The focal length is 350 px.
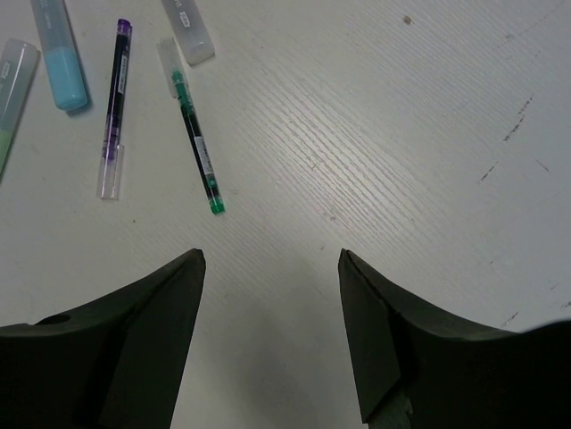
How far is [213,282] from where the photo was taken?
0.266m

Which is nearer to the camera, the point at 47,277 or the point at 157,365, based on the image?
the point at 157,365

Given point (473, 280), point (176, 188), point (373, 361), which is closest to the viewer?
point (373, 361)

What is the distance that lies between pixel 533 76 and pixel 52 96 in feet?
1.222

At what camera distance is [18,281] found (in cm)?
28.2

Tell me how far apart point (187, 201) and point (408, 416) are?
227 mm

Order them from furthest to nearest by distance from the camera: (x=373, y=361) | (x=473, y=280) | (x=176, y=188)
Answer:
(x=176, y=188) > (x=473, y=280) > (x=373, y=361)

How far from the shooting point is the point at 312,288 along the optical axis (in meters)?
0.259

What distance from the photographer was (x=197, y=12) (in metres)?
0.267

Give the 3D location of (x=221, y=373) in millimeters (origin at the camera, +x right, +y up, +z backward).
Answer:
(-49, -116, -263)

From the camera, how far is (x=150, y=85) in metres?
0.276

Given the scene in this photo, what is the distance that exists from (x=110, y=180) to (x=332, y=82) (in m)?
0.188

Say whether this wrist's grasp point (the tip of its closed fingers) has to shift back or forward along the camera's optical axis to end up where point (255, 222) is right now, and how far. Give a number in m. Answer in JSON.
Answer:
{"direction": "forward", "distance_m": 0.115}

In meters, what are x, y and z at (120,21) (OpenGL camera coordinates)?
(-0.130, 0.156, -0.272)

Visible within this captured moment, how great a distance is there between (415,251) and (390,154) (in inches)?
2.88

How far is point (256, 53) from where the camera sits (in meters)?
0.269

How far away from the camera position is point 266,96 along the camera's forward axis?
0.267m

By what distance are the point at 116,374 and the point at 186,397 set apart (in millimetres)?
220

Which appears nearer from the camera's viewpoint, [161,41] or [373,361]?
[373,361]

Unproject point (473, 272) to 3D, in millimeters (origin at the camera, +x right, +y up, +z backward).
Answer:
(134, -37, -248)

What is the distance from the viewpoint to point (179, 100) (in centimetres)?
27.0

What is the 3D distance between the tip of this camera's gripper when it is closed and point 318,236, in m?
0.114

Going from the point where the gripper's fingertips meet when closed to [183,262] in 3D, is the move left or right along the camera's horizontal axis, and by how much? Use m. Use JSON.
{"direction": "left", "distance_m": 0.030}

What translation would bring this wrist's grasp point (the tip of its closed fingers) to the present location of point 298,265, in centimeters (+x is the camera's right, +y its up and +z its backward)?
(1.6, -1.8, -11.1)

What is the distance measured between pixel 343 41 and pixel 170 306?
23.7cm

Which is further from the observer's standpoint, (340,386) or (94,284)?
(94,284)

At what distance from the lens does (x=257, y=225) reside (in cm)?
26.4
